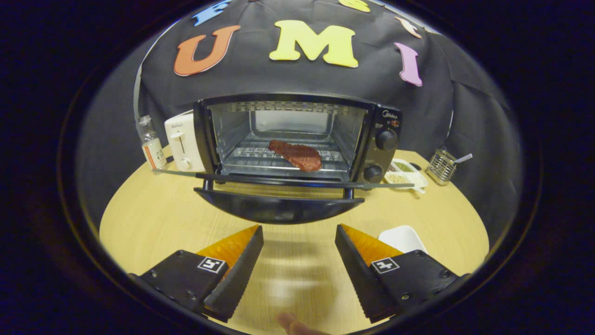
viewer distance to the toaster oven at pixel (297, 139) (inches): 15.8
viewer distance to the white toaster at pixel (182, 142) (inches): 9.9
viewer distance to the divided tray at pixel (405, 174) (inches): 13.4
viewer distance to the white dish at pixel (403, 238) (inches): 6.1
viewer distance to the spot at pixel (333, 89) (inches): 19.1
